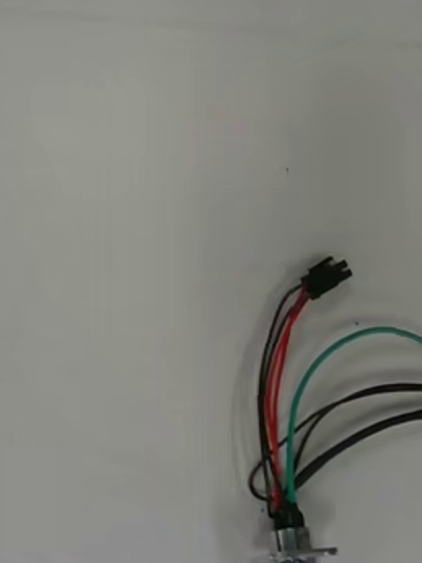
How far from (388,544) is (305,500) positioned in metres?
0.05

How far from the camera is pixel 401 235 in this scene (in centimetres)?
35.5

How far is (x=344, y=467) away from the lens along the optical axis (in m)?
0.34

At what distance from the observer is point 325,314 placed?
0.34 m

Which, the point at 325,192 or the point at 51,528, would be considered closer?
the point at 51,528

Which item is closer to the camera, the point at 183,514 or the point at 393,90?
the point at 183,514

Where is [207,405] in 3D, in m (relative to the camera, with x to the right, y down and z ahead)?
(-0.001, 0.063, 0.331)

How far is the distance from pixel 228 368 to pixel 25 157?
5.97 inches

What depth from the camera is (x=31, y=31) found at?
342mm

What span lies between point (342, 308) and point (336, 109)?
4.52 inches

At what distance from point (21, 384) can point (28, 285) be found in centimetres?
4.8

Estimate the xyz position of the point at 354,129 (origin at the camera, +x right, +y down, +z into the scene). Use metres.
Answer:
(0.083, -0.088, 0.360)

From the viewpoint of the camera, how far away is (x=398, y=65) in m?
0.37

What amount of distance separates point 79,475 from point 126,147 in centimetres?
16.8

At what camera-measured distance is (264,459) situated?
326mm

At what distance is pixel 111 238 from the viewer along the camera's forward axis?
0.34 m

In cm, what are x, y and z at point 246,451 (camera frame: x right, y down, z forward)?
(1.9, 8.6, 33.0)

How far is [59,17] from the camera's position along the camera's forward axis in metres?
0.34

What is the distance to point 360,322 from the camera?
346mm

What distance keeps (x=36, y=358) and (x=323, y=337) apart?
0.481 feet
